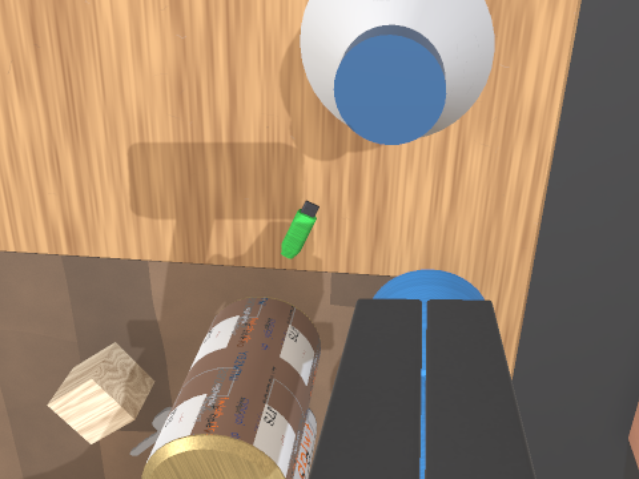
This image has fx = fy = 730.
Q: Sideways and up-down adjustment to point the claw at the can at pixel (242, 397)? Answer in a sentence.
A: For the TCP to aim directly at the can at pixel (242, 397), the required in-plane correction is 8.5 centimeters left and 15.7 centimeters down.
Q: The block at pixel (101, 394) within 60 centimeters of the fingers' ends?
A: yes
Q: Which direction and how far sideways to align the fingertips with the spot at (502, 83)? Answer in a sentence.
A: Laterally, the spot at (502, 83) lies away from the gripper tips by 3.7 centimeters right.
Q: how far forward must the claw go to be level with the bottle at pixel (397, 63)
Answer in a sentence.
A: The along-axis distance from the fingertips to the bottle at pixel (397, 63) works out to 10.3 centimeters.
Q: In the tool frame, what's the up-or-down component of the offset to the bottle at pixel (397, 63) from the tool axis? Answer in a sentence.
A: Viewed through the wrist-mounted camera, the bottle at pixel (397, 63) is displaced vertically from the gripper's boresight by 1.7 centimeters up.
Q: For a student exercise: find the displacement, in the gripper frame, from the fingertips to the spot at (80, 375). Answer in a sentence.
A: I can touch the spot at (80, 375) with my fingertips by moving 20.0 centimeters left, 19.8 centimeters down and 25.3 centimeters forward.
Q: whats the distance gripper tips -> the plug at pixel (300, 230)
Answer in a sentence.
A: The plug at pixel (300, 230) is located 29.7 centimeters from the end effector's fingertips.
